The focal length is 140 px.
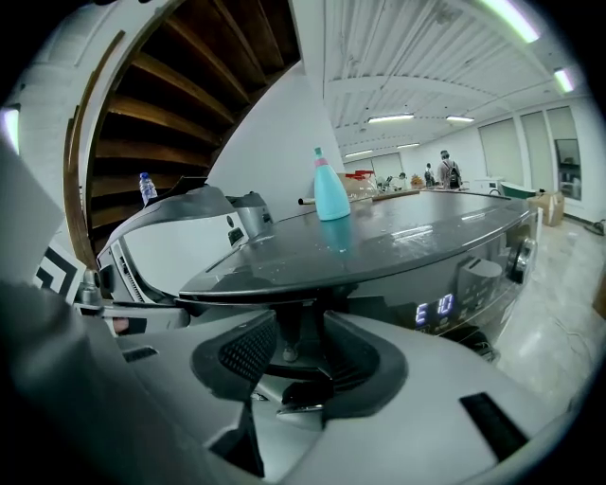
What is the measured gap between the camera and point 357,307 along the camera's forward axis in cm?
11.5

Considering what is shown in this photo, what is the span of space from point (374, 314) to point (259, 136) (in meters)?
1.752

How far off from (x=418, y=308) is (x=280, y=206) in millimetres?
1556

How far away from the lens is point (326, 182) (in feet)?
1.047

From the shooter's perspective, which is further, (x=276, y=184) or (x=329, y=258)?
(x=276, y=184)

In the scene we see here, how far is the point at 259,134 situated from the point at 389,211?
1640 millimetres

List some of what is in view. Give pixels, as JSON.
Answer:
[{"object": "lit display", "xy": [434, 309]}]

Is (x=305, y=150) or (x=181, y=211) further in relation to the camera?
(x=305, y=150)

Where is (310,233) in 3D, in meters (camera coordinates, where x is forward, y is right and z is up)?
(0.237, 0.012, 0.011)

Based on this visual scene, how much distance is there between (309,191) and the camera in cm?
151.5

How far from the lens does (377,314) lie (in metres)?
0.111

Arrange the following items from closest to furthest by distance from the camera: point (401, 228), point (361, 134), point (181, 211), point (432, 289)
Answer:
point (432, 289)
point (401, 228)
point (181, 211)
point (361, 134)

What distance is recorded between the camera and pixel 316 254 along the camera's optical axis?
5.87 inches

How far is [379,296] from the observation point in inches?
3.86

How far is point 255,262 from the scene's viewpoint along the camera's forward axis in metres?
0.173

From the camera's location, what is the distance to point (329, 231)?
0.710 ft

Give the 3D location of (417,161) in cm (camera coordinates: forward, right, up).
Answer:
(437.2, 455.0, 312.8)

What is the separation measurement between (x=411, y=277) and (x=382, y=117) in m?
3.974
